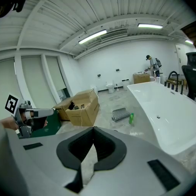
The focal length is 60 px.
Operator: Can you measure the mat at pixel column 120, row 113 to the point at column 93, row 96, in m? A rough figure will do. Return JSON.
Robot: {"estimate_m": 0.8}
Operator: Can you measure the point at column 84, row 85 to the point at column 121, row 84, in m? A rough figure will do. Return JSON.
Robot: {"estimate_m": 2.3}
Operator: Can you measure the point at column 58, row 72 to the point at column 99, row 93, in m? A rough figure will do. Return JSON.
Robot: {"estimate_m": 2.5}
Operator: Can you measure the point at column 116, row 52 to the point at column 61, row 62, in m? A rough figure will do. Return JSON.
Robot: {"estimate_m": 2.9}
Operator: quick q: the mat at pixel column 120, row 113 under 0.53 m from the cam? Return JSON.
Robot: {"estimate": false}
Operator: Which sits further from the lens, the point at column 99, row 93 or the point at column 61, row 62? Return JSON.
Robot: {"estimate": "point at column 99, row 93"}
